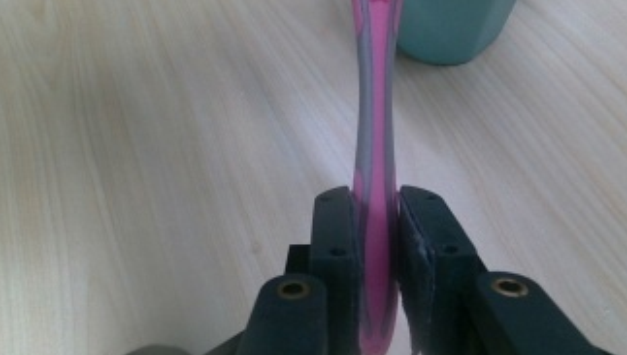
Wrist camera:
Checking: how far is the point at (511, 258) from my camera right now?
192 millimeters
Is the point at (32, 6) further back in the scene than the point at (608, 39)?
yes
distance from camera to the point at (624, 109)?
224 millimeters
Depth reading at the point at (476, 214)?
205 millimeters
what depth is the point at (583, 257) at
188 millimeters
Q: distance between the point at (476, 214) and the point at (32, 6)?
346 millimeters
For the log: distance between the point at (583, 257) and the point at (624, 109)?
95 millimeters
what is distance of the point at (468, 191) to the camera
212 millimeters
